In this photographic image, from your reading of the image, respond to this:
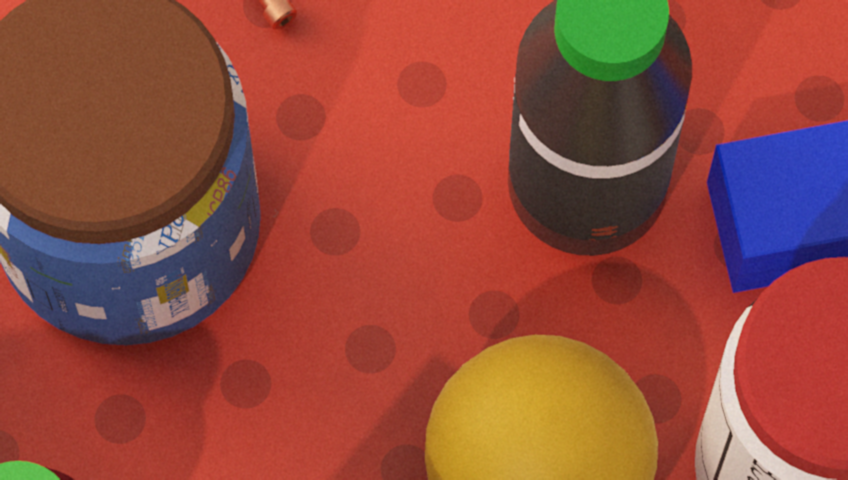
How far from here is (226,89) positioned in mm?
884

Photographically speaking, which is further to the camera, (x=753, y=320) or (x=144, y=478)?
(x=144, y=478)

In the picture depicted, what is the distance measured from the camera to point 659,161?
3.012 feet

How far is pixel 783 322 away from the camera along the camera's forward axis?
853 mm

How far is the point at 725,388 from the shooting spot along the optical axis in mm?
867

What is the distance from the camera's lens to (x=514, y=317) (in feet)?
3.188

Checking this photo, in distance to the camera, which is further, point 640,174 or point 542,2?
point 542,2

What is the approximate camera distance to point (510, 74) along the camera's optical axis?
997 mm

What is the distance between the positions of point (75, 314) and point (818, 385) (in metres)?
0.225

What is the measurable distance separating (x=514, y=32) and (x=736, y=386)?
7.35 inches

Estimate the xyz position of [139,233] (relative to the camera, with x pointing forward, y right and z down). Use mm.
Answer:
(881, -78, -2)

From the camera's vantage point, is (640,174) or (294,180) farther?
(294,180)

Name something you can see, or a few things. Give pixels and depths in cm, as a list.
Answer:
- bottle (596, 121): 88.2 cm

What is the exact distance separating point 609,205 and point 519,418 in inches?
3.06

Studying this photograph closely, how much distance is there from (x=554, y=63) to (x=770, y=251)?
0.345 feet

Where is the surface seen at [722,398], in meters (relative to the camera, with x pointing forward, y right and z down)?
(0.868, 0.080, 0.043)

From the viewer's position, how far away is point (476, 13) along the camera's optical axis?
3.292 ft

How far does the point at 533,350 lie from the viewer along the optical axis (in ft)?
2.980
